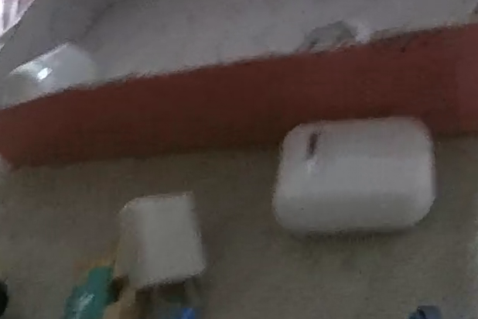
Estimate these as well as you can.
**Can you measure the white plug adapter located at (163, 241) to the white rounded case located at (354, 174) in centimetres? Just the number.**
7

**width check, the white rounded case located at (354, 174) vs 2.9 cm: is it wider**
yes

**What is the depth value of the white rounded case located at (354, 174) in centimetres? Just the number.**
16

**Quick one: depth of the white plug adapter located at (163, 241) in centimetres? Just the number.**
15

